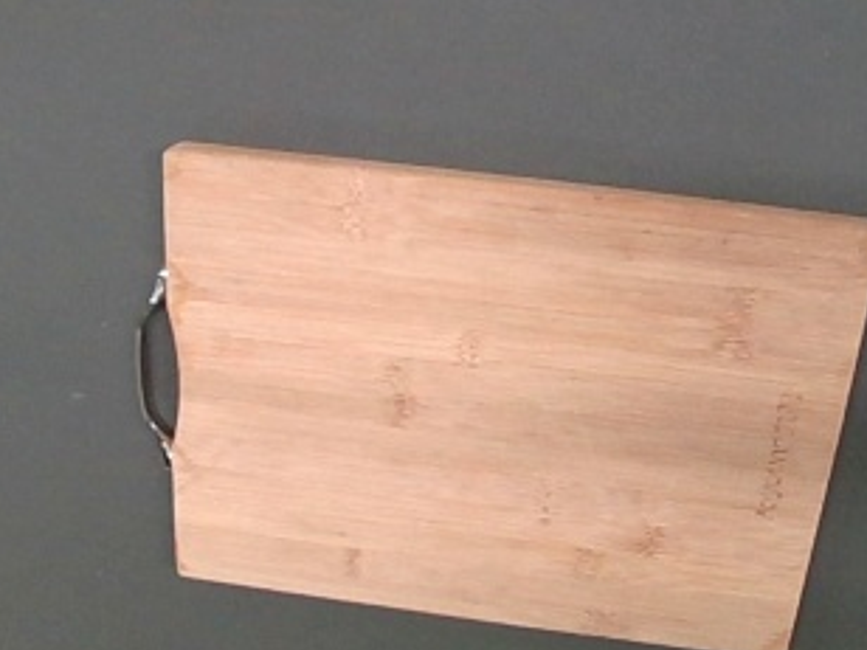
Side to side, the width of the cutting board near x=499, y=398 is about 326 mm.
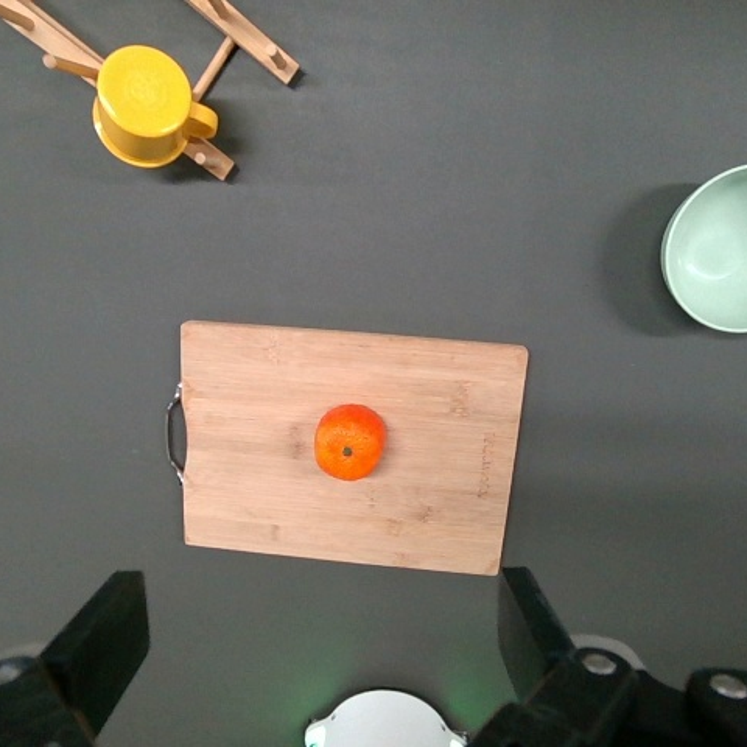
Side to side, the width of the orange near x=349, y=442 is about 63 mm.
